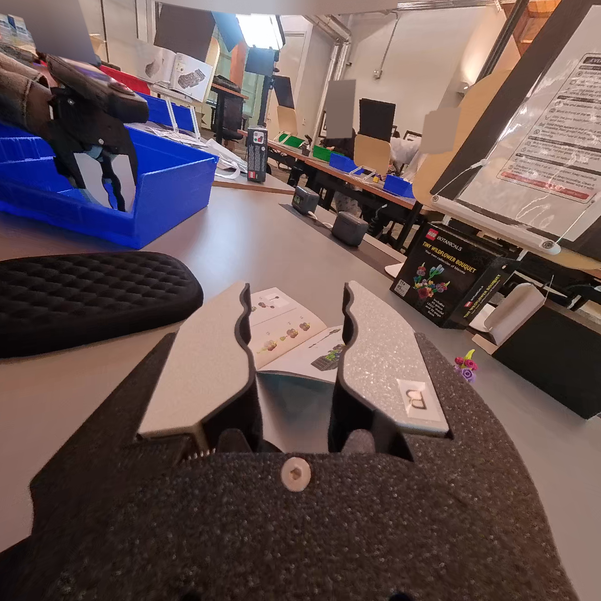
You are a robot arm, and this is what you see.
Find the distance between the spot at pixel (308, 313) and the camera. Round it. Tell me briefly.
I'd estimate 33 cm.
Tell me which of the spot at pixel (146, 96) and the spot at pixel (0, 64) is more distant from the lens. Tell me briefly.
That would be the spot at pixel (146, 96).
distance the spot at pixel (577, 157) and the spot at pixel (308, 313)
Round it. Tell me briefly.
My estimate is 45 cm.
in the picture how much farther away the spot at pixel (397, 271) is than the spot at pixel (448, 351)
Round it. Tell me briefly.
Depth difference is 20 cm.
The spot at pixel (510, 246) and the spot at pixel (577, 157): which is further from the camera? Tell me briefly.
The spot at pixel (510, 246) is the more distant one.
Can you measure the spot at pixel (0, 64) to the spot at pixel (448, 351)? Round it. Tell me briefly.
Roughly 63 cm.
